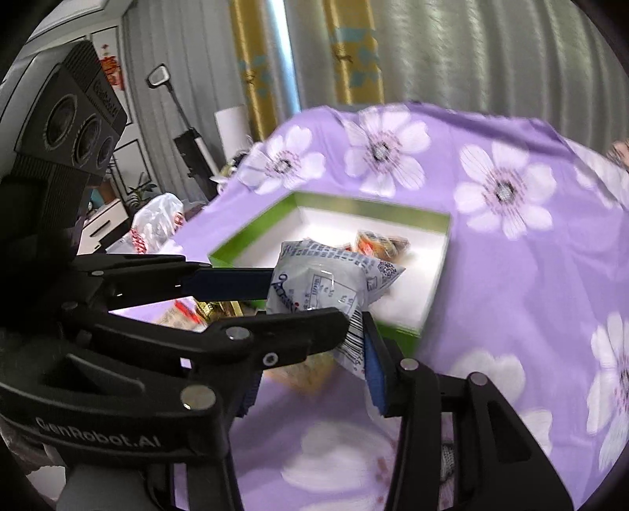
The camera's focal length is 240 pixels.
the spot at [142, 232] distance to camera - 27.4in
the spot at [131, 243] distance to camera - 30.8in
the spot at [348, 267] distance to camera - 4.2in
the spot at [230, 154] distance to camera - 43.5in
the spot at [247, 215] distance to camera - 19.8in
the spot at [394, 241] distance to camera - 11.8in
